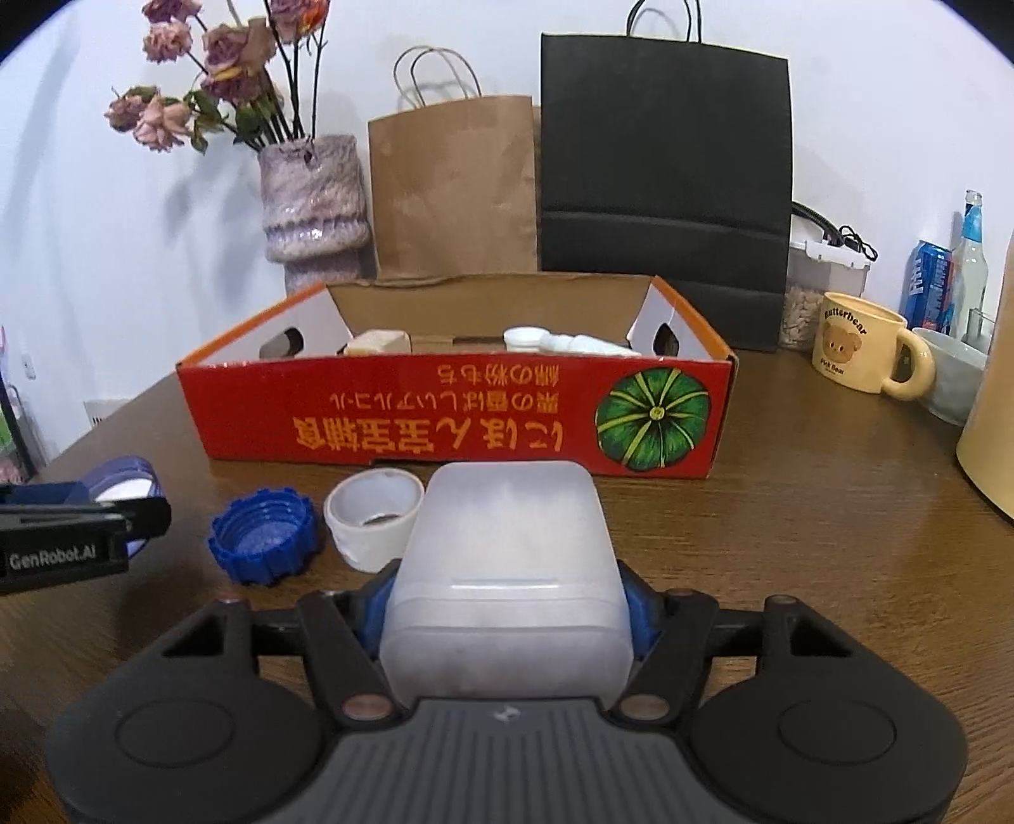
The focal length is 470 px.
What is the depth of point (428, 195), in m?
0.485
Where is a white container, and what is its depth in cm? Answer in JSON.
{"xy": [508, 602], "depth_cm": 9.1}
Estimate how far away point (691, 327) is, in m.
0.286
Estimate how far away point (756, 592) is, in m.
0.182
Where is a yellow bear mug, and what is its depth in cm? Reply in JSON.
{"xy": [860, 338], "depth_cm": 34.4}
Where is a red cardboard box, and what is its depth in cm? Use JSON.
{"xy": [272, 390], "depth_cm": 24.9}
